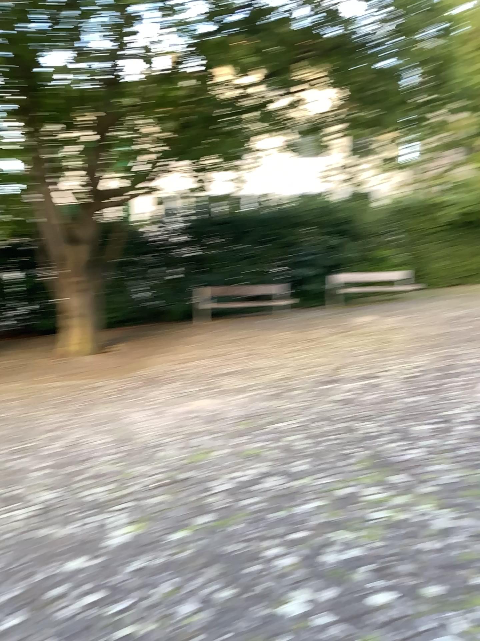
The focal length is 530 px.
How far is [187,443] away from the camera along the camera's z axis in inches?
156

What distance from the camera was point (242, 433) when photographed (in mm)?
4090

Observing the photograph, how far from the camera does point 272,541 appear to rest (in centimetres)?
248

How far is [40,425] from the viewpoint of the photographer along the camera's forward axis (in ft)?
15.5

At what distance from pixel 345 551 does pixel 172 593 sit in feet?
2.50

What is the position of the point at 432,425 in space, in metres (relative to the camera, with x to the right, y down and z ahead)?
(1.40, 0.81, 3.83)

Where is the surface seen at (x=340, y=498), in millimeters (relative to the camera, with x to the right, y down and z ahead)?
(542, 990, 2844)

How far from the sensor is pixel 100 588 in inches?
87.1

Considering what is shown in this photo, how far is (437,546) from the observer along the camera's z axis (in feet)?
7.56

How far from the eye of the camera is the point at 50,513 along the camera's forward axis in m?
2.96

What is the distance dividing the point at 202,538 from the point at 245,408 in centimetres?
225

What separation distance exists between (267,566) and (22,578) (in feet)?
3.57

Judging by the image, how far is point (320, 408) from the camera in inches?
180

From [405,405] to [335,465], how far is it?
1322 millimetres

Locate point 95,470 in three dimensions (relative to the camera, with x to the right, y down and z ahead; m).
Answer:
(-0.96, 1.05, 3.55)

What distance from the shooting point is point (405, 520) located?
8.36 feet
